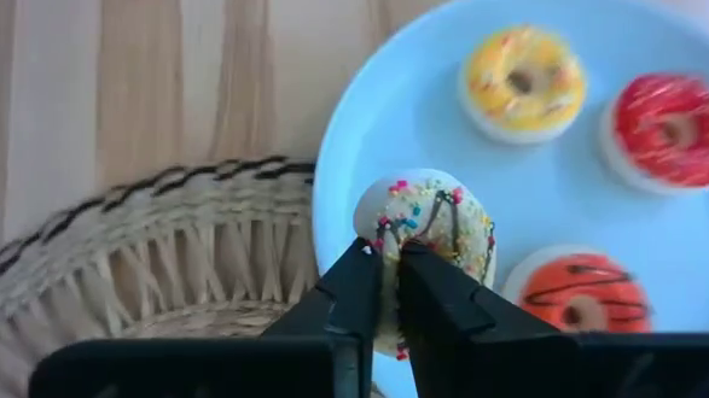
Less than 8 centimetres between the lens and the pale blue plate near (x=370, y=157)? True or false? false
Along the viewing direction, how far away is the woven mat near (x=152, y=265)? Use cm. 16.8 centimetres from the camera.
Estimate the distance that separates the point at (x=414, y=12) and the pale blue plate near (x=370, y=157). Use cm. That's roughly 7.8 centimetres.
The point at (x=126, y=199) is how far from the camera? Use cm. 17.4 centimetres.
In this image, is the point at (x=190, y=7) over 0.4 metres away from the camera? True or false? false
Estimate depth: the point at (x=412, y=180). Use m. It's about 0.108 metres away.
